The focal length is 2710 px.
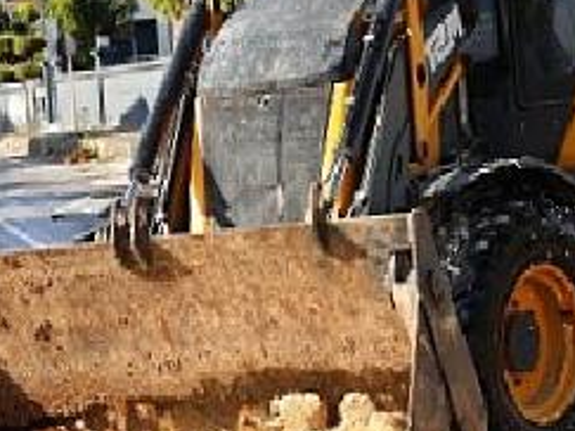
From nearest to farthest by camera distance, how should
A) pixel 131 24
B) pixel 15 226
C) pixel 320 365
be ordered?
pixel 320 365 < pixel 15 226 < pixel 131 24

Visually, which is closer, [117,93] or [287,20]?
[287,20]

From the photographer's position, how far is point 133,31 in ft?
255

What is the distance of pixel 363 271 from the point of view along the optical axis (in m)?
9.58

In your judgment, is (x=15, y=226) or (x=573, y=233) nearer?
(x=573, y=233)

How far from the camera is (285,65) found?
10.3 m

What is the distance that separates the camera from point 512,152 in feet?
36.2

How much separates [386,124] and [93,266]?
1207 millimetres

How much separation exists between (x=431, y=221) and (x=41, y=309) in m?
1.53

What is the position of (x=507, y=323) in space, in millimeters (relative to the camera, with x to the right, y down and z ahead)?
(808, 395, 9929)

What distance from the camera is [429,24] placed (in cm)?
1042

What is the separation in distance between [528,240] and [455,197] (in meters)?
0.32

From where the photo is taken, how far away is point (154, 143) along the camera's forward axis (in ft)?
35.2

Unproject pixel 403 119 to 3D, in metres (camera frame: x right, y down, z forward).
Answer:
(0.44, -0.36, 10.21)

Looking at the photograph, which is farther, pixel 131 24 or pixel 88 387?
pixel 131 24

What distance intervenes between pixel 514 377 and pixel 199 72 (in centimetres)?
177

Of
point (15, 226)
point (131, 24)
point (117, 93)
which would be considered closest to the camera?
point (15, 226)

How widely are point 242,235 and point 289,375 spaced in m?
0.61

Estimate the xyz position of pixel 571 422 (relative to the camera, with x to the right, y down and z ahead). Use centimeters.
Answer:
(107, 78, 1014)

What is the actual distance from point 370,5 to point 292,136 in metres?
0.58

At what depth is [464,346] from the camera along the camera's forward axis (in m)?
9.36

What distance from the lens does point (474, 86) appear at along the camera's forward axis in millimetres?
10967

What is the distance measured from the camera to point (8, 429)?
10.5 metres
